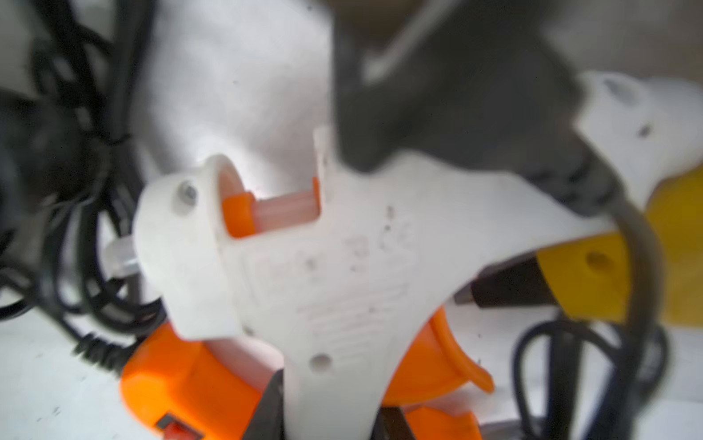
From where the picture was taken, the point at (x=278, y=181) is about 8.4 cm away.
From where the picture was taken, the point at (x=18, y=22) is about 6.6 cm away.
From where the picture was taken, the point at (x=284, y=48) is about 7.1 cm away.
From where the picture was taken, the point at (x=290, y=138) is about 8.0 cm away.
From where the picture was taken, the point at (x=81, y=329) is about 9.5 cm away.
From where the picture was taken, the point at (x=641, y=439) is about 13.2 cm away.
